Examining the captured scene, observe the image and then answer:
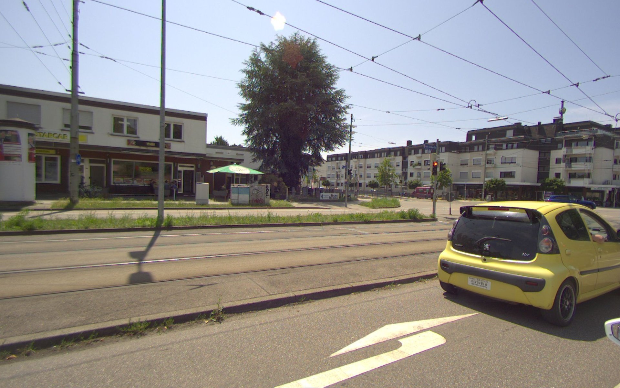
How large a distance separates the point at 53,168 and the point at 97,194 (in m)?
5.68

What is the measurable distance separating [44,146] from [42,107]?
125 inches

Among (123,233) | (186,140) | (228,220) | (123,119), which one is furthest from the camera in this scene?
(186,140)

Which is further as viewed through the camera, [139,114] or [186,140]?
[186,140]

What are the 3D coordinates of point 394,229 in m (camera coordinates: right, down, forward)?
(3.02, 1.17, 11.67)

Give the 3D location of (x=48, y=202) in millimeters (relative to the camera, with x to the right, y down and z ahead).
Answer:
(-14178, 331, 17064)

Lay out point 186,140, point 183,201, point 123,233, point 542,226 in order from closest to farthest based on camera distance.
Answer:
1. point 542,226
2. point 123,233
3. point 183,201
4. point 186,140

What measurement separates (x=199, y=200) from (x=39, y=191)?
11477 mm

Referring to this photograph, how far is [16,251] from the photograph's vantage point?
630cm

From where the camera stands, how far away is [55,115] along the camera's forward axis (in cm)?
2184

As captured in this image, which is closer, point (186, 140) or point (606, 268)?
point (606, 268)

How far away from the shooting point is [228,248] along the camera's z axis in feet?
23.8

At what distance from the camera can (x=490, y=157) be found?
6621cm

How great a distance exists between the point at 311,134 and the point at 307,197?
9682mm

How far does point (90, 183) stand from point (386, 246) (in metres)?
26.2

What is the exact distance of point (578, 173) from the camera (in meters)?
63.1

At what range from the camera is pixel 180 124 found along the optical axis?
2603 cm

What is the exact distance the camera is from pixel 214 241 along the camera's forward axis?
26.5 ft

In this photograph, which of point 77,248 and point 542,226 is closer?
point 542,226

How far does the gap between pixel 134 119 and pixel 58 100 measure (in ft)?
15.0

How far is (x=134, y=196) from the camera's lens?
2336 cm

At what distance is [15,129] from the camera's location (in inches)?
616

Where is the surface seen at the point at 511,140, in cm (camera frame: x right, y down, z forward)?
(3982, -1065, 6361)
